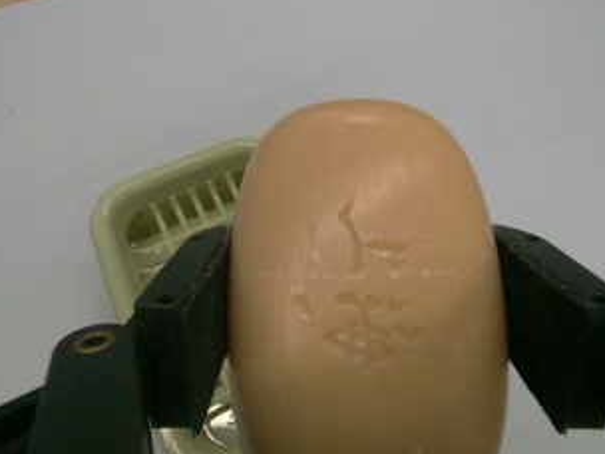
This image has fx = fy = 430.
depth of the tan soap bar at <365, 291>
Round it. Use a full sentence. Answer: The distance between the lens and the tan soap bar at <365, 291> is 7 cm.
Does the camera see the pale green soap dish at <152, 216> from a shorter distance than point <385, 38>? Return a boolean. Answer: True
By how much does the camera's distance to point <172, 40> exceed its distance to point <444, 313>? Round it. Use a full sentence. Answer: The distance from the camera to point <172, 40> exceeds that to point <444, 313> by 19 cm.
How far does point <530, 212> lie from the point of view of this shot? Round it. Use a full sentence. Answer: Point <530, 212> lies at roughly 21 cm from the camera.
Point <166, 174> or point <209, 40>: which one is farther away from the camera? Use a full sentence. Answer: Checking point <166, 174> against point <209, 40>, the farther from the camera turns out to be point <209, 40>.
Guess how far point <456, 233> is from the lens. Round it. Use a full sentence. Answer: Along the camera's viewing axis, point <456, 233> is 8 cm out.
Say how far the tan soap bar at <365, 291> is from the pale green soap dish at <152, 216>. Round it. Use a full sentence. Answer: The estimated distance from the pale green soap dish at <152, 216> to the tan soap bar at <365, 291> is 14 cm.
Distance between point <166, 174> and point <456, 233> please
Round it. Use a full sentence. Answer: Point <456, 233> lies at a distance from point <166, 174> of about 14 cm.
